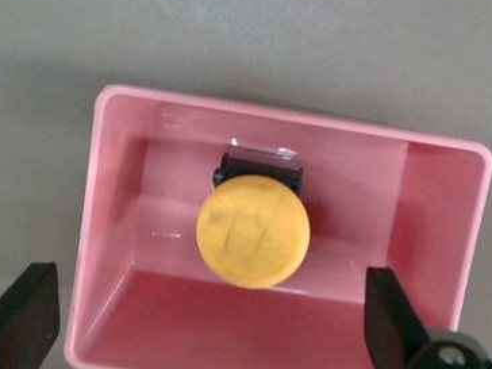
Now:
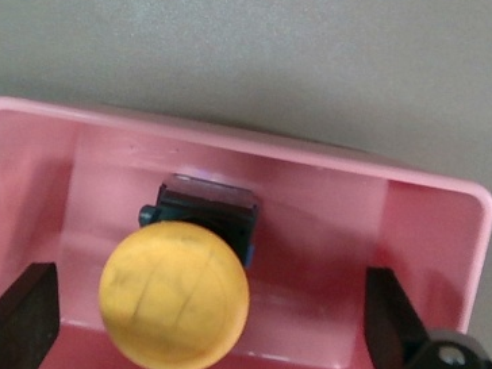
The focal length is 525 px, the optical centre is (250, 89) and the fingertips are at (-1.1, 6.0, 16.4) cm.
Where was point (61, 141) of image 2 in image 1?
[146, 120]
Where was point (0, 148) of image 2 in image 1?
[111, 127]
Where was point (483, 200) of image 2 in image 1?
[484, 156]
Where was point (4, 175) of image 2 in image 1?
[112, 149]
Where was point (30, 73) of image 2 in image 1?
[109, 66]
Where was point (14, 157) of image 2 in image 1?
[117, 134]
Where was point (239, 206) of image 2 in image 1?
[288, 168]
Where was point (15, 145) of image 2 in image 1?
[119, 124]
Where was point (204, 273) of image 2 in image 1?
[277, 212]
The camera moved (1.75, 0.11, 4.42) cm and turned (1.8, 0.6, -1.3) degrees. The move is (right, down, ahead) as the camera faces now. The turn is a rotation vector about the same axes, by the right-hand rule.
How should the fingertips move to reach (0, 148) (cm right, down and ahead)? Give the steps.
Same point in image 1: (111, 127)
Lens distortion: small
Corrected for the turn = (111, 127) rotated by (-1.8, -0.6, 1.3) degrees = (104, 141)
Disparity in x = 104 − 0 = 104 px
Pixels from centre = 104 − 250 = -146 px
Depth = (focal length × move right − pixels from centre × move ahead) ÷ disparity = (525 × 1.75 − (-146) × 4.42) ÷ 104 = (918.75 − (-645.32)) ÷ 104 = 1564.07 ÷ 104 = 15.0 cm
Right of the camera = (x − centre x) × depth ÷ focal length = (0 − 250) × 15.0 ÷ 525 = -7.1 cm
Down from the camera = (y − centre y) × depth ÷ focal length = (148 − 89) × 15.0 ÷ 525 = 1.7 cm
From the fingertips = (right, down, depth) − fingertips = (-7.1, 1.7, 15.0) − (-1.1, 6.0, 16.4) = (-6.0, -4.3, -1.4) cm
Between the fingers? no
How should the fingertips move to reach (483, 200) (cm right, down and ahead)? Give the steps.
Same point in image 1: (484, 156)
Lens distortion: small
Corrected for the turn = (484, 156) rotated by (-1.8, -0.6, 1.3) degrees = (477, 178)
Disparity in y = 178 − 200 = -22 px
Pixels from centre = 178 − 89 = 89 px
Depth = (focal length × move down − pixels from centre × move ahead) ÷ disparity = (525 × 0.11 − 89 × 4.42) ÷ (-22) = (57.75 − 393.38) ÷ (-22) = -335.63 ÷ (-22) = 15.3 cm
Right of the camera = (x − centre x) × depth ÷ focal length = (483 − 250) × 15.3 ÷ 525 = 6.8 cm
Down from the camera = (y − centre y) × depth ÷ focal length = (200 − 89) × 15.3 ÷ 525 = 3.2 cm
From the fingertips = (right, down, depth) − fingertips = (6.8, 3.2, 15.3) − (-1.1, 6.0, 16.4) = (7.9, -2.8, -1.1) cm
Between the fingers? no
